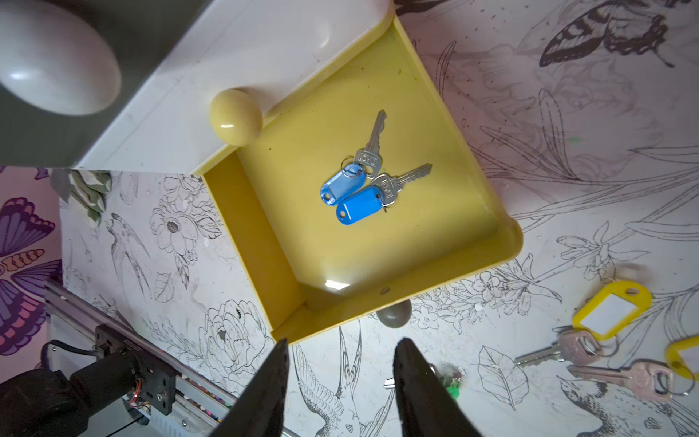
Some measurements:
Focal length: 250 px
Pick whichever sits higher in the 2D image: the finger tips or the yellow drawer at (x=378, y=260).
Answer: the yellow drawer at (x=378, y=260)
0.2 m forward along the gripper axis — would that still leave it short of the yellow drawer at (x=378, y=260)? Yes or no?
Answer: no
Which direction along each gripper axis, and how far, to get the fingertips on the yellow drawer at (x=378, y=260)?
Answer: right: 0.030 m, then down: 0.049 m, then forward: 0.123 m
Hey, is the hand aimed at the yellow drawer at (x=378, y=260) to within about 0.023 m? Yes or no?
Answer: no
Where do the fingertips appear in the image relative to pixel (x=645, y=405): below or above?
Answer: above
